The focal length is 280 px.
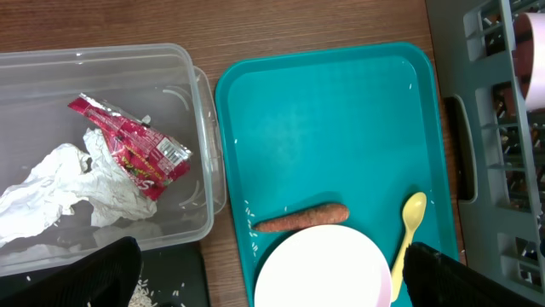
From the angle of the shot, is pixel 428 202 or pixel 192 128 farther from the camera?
pixel 428 202

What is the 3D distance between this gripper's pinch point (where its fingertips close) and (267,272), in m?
0.28

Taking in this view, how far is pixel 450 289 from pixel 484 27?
390mm

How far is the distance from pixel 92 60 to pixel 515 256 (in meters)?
0.52

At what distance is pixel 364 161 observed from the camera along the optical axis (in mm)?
389

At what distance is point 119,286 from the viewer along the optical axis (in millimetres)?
84

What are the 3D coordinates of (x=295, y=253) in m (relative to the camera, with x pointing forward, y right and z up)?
(0.366, 0.027, -0.131)

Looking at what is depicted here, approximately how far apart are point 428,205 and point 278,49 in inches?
12.18

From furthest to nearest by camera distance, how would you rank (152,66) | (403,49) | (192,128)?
(403,49) > (192,128) > (152,66)

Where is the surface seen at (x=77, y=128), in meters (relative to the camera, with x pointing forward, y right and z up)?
(0.332, -0.240, 0.032)

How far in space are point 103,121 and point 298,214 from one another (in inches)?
9.88

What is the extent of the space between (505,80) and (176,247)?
44.3 centimetres

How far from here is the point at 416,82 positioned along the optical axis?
1.313ft

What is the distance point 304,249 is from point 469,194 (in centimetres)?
25.3

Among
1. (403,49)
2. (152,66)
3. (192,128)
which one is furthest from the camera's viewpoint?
(403,49)

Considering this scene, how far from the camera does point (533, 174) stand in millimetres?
310

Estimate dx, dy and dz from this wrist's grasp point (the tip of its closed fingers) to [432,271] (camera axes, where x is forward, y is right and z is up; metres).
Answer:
(-0.016, 0.047, 0.000)

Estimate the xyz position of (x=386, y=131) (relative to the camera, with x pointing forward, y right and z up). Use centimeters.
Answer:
(39.3, 15.9, 3.3)

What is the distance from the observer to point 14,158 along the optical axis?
322 millimetres

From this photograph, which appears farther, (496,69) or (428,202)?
(428,202)

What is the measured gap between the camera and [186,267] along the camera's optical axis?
35.2 centimetres

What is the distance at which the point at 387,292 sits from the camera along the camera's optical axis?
37.6cm

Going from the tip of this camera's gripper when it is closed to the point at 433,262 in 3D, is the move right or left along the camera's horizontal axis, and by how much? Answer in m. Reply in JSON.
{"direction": "right", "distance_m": 0.047}

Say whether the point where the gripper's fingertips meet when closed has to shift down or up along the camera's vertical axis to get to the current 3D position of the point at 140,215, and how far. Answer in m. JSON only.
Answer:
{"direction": "down", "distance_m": 0.037}

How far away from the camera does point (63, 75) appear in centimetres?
29.8

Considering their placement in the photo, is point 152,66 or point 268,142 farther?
point 268,142

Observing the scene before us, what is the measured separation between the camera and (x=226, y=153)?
0.35m
